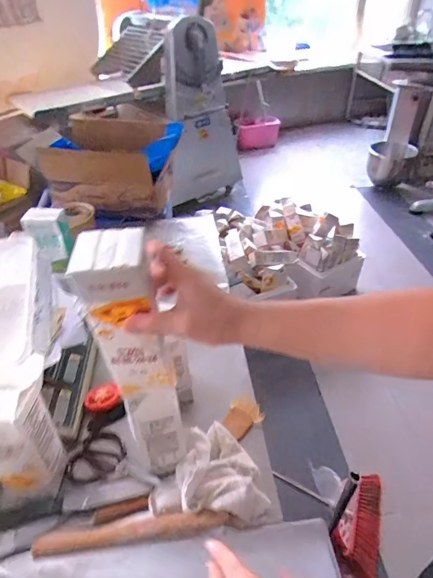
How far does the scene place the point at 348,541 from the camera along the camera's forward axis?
124.4cm

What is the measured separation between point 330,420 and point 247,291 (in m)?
0.745

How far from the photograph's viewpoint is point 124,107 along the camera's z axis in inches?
104.28

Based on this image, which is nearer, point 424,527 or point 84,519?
point 84,519

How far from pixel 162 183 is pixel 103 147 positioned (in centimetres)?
44.9

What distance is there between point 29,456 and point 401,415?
1215 millimetres

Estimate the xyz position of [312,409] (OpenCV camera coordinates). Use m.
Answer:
(0.343, 0.429, 1.375)

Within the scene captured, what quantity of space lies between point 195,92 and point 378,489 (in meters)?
2.382

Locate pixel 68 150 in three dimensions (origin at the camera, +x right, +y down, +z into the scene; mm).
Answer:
(-475, -441, 1230)

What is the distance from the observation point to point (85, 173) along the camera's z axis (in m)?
1.274

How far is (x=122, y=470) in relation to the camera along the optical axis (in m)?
0.654

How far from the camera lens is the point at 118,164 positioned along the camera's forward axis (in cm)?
123.6

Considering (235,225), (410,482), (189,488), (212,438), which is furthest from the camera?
(235,225)

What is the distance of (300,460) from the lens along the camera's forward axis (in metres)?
1.339

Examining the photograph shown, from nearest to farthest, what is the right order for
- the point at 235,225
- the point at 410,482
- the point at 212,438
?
1. the point at 212,438
2. the point at 410,482
3. the point at 235,225

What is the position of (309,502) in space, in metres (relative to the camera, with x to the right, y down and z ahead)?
(0.314, 0.717, 1.293)

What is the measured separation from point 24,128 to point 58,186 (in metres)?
1.155

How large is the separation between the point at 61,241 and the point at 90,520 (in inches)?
27.58

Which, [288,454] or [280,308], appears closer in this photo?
[280,308]

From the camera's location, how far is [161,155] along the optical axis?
1.243 meters

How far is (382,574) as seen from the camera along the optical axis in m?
1.173

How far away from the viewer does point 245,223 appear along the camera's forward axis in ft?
7.435

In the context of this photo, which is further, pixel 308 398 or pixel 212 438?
pixel 308 398
